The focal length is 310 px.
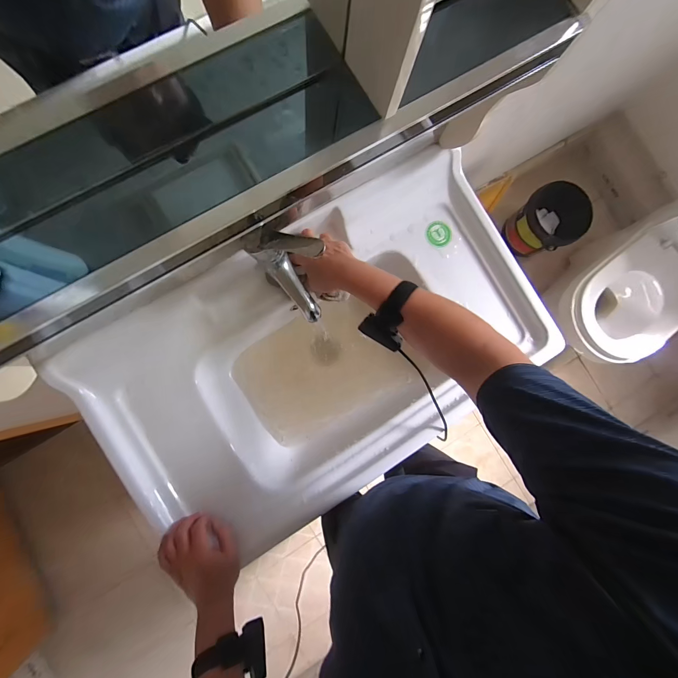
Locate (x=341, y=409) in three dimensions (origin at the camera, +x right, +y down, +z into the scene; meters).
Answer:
(0.005, 0.153, 0.672)

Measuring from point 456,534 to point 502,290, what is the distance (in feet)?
1.572

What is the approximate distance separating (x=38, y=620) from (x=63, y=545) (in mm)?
233

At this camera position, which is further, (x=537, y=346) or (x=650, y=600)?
(x=537, y=346)

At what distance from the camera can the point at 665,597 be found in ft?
0.550

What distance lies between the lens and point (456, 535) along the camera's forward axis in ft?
0.961

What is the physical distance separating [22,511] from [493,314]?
181.0 cm

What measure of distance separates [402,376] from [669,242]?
122.2cm

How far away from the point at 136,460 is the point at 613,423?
659 mm

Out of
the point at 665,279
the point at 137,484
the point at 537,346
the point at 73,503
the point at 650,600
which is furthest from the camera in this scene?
the point at 73,503

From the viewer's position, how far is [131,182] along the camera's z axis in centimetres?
121.4

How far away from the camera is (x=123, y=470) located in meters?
0.527

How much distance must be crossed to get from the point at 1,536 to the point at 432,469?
5.246 feet

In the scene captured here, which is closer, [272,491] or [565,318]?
[272,491]

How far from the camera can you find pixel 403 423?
57.4cm

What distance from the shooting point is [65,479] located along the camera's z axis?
4.348ft

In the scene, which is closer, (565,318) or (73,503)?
(565,318)

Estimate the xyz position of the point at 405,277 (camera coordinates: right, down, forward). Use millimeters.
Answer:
(134, -123, 619)

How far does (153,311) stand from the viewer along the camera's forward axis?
0.513 m

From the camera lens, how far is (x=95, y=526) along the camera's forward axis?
137.3 centimetres

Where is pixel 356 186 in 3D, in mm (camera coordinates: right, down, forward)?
(30, -266, 541)

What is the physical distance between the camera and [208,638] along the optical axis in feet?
1.488

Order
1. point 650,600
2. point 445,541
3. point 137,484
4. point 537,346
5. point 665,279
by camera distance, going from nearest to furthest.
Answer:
point 650,600
point 445,541
point 137,484
point 537,346
point 665,279
